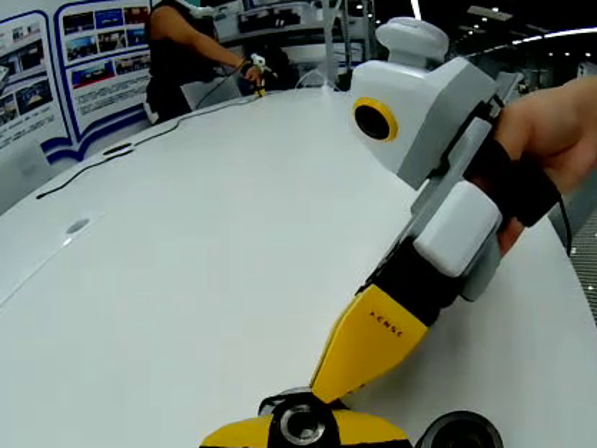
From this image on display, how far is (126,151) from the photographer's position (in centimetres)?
73.4

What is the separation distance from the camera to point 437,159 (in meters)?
0.146

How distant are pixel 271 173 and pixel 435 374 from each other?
1.083ft

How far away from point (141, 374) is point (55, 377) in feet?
0.267

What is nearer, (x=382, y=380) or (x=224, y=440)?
(x=224, y=440)

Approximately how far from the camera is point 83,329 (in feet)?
0.610

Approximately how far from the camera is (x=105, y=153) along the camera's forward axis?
2.541 ft

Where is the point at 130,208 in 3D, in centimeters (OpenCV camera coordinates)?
(-23.2, -3.0, 37.8)

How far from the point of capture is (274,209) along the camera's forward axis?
0.318 m

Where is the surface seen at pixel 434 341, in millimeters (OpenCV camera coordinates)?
(83, 68, 159)

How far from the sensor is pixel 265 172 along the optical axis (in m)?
0.421

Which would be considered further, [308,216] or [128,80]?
[128,80]

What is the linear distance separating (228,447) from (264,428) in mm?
18

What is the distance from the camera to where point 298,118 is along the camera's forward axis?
0.764m

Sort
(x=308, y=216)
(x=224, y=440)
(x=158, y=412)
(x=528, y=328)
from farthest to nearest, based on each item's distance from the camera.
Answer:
(x=308, y=216) → (x=528, y=328) → (x=158, y=412) → (x=224, y=440)

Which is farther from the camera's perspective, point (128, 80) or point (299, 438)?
point (128, 80)

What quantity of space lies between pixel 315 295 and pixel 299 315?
0.021 m

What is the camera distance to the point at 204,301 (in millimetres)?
207

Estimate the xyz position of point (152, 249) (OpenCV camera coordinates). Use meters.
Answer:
(-0.145, 0.021, 0.276)

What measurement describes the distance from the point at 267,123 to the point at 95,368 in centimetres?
68.3

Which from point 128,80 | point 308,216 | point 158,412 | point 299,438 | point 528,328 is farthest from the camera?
point 128,80

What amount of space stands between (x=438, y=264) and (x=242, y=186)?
318 mm

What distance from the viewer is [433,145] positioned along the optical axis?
140mm
